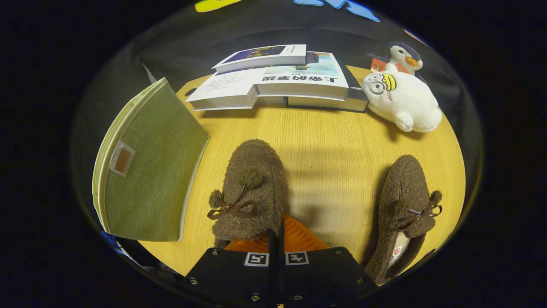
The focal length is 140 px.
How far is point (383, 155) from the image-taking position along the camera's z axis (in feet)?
0.619

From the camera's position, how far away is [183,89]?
466mm

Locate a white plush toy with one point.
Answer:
(401, 100)

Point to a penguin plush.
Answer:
(404,57)

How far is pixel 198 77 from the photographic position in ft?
1.624

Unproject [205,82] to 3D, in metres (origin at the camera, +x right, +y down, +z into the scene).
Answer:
(-0.187, -0.220, 0.273)

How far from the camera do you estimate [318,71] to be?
211 mm

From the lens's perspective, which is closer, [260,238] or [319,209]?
[260,238]

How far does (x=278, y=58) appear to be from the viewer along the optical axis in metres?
0.225

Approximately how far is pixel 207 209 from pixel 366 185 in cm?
25.1

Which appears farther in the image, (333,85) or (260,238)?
(333,85)

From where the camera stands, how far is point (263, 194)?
0.115 m

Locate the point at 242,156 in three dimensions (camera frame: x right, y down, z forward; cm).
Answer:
(-3.8, 0.1, 14.4)

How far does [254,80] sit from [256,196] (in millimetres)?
237

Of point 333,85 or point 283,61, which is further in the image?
point 283,61

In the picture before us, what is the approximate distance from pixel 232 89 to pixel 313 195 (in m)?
0.251

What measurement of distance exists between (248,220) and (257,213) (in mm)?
10

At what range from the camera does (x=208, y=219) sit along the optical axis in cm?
17.7

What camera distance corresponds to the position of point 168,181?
0.532 feet

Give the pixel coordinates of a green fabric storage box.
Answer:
(149, 162)

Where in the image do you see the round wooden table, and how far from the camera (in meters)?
[333,140], 0.219 meters
